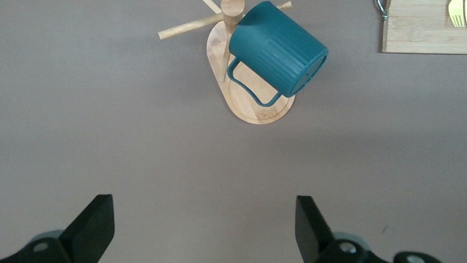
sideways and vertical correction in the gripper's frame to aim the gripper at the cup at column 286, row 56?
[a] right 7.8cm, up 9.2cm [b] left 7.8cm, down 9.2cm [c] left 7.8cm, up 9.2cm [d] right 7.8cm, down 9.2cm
a
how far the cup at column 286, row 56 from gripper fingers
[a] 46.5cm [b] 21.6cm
b
